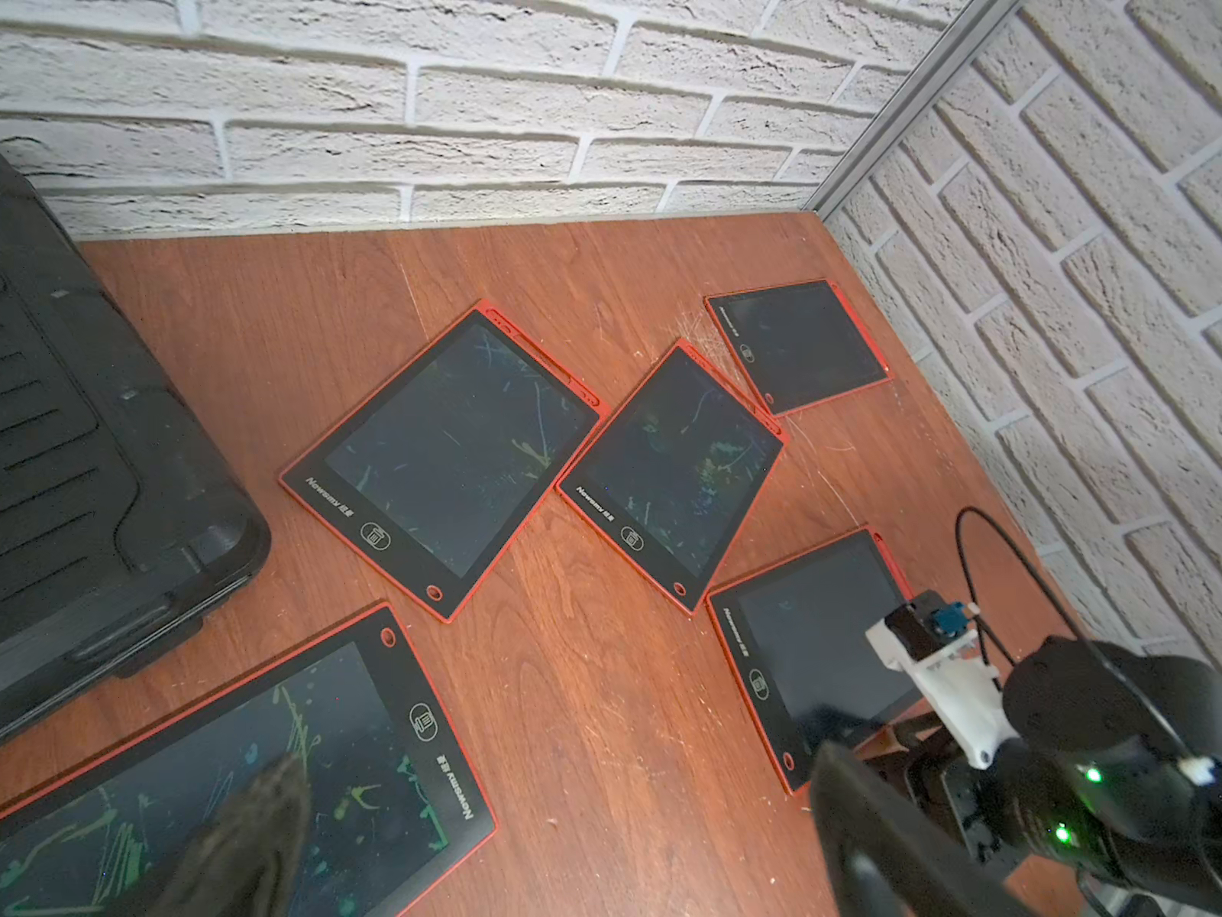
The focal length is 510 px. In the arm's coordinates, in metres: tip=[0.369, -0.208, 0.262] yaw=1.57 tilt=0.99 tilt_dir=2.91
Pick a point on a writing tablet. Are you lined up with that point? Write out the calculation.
Writing tablet: at (664, 482)
Spot straight below the gripper: (431, 758)
Offset right in the image ~ 0.172 m
Offset up in the image ~ 0.194 m
Image right, in the arm's axes = (cos(yaw), sin(yaw)) = (cos(1.57), sin(1.57)) = (0.001, 1.000)
Image up, in the arm's axes = (-sin(yaw), cos(yaw)) = (-1.000, 0.001)
Move = offset right * image right + offset up * image up = 0.172 * (0.001, 1.000) + 0.194 * (-1.000, 0.001) = (-0.194, 0.172) m
Goal = tip + move = (0.369, -0.208) + (-0.194, 0.172) = (0.175, -0.036) m
Length of the move = sqrt((-0.194)**2 + 0.172**2) = 0.259 m
Lined up (within 0.02 m)? 0.259 >= 0.02, so no
